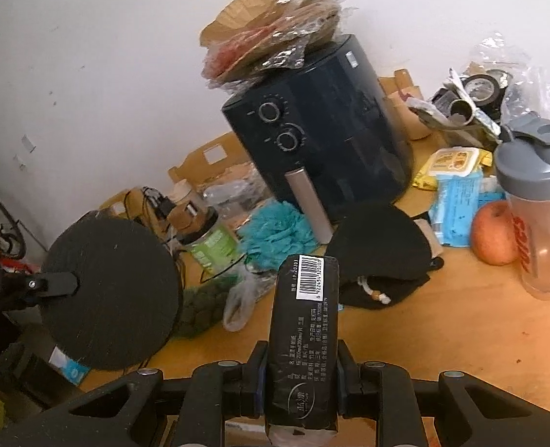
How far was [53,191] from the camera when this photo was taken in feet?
5.086

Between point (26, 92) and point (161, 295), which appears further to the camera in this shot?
point (26, 92)

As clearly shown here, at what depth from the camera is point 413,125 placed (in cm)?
69.7

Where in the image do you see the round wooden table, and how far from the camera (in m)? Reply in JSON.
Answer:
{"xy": [524, 361], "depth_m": 0.274}

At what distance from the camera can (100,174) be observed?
4.398 feet

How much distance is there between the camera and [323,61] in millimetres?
473

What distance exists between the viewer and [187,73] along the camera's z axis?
0.947m

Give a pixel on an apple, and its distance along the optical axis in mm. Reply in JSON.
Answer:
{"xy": [495, 235], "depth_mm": 358}

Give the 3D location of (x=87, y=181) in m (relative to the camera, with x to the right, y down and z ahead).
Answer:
(-0.792, -0.192, 1.403)

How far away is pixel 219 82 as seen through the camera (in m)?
0.495

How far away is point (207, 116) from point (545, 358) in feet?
3.223

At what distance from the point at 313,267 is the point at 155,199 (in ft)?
3.175

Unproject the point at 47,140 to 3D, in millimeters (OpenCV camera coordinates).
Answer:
(-979, -380, 1328)

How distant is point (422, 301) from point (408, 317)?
1.04 inches

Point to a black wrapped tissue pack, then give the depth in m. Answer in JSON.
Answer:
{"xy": [305, 332], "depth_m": 0.122}

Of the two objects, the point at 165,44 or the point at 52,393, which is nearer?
the point at 52,393

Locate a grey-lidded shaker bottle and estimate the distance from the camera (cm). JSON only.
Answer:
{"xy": [543, 210], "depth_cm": 24.5}

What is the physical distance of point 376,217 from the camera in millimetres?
413

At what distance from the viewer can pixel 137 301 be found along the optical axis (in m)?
0.254

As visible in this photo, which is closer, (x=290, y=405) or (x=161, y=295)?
(x=290, y=405)

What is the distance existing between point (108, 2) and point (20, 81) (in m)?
0.634

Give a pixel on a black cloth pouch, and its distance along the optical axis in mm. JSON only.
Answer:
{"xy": [378, 254], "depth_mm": 393}
